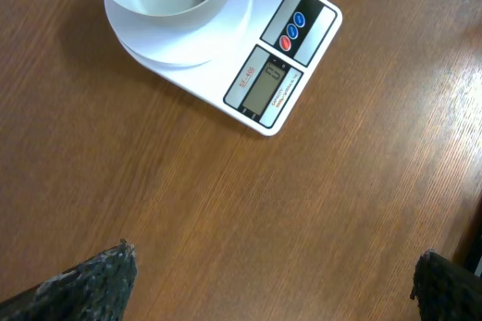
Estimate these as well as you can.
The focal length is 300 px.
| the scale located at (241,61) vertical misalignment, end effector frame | 2.9 centimetres up |
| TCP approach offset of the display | 23.5 centimetres |
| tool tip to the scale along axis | 23.8 centimetres |
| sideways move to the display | 0.7 centimetres left |
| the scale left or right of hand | left |
